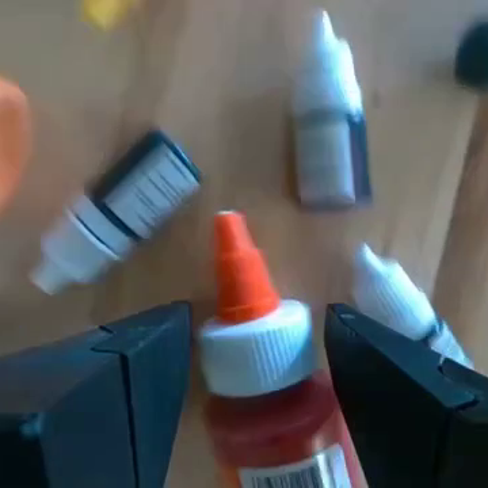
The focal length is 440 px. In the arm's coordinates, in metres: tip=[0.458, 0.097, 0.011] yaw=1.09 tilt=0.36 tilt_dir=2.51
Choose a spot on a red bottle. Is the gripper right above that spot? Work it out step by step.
Red bottle: at (278, 434)
Spot straight below the gripper: (263, 321)
Offset right in the image ≈ 0.001 m
Offset up in the image ≈ -0.021 m
Image right, in the arm's axes = (cos(yaw), sin(yaw)) = (cos(1.09), sin(1.09)) = (0.462, 0.887)
Image up, in the arm's axes = (-sin(yaw), cos(yaw)) = (-0.887, 0.462)
Move = offset right × image right + offset up × image up = 0.001 × (0.462, 0.887) + (-0.021) × (-0.887, 0.462) = (0.019, -0.009) m
Goal = tip + move = (0.458, 0.097) + (0.019, -0.009) = (0.477, 0.088) m
Length of the move = √(0.019² + (-0.009)²) = 0.021 m
Lined up (within 0.02 m)? 0.021 ≥ 0.02, so no
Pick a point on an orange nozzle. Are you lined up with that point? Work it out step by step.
Orange nozzle: at (248, 298)
Spot straight below the gripper: (263, 321)
Offset right in the image ≈ -0.005 m
Offset up in the image ≈ 0.007 m
Image right, in the arm's axes = (cos(yaw), sin(yaw)) = (cos(1.09), sin(1.09)) = (0.462, 0.887)
Image up, in the arm's axes = (-sin(yaw), cos(yaw)) = (-0.887, 0.462)
Move = offset right × image right + offset up × image up = -0.005 × (0.462, 0.887) + 0.007 × (-0.887, 0.462) = (-0.009, -0.001) m
Goal = tip + move = (0.458, 0.097) + (-0.009, -0.001) = (0.449, 0.096) m
Length of the move = √((-0.009)² + (-0.001)²) = 0.009 m
Lined up (within 0.02 m)? 0.009 < 0.02, so yes
